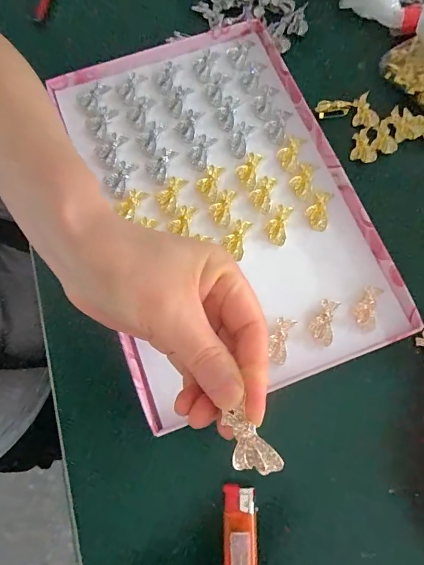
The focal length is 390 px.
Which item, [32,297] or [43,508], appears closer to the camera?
[32,297]

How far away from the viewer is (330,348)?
0.861 feet

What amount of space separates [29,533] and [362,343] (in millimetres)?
1058

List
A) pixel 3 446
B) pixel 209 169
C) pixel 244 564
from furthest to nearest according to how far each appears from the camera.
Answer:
1. pixel 3 446
2. pixel 209 169
3. pixel 244 564

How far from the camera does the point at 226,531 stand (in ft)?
0.774

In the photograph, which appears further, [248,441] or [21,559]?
[21,559]

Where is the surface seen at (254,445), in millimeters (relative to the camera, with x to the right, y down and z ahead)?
(18, 68, 161)

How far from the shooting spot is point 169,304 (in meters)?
0.179

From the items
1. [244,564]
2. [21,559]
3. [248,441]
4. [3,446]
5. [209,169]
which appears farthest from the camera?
[21,559]

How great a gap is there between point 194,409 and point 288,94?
0.258 meters

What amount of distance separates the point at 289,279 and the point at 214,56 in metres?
0.198

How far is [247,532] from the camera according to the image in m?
0.237

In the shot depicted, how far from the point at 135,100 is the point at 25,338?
0.795 ft

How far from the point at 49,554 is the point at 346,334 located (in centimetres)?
103.5

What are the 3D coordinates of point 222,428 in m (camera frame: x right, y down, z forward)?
(0.005, 0.063, 0.167)

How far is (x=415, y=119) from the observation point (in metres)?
0.314

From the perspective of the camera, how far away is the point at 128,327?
0.187 metres

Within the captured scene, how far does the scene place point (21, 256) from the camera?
13.93 inches

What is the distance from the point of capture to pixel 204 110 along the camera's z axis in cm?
31.7

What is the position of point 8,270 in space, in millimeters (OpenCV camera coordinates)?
(-187, -11, 357)

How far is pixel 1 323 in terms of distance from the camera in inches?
14.50

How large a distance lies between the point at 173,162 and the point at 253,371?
0.629ft
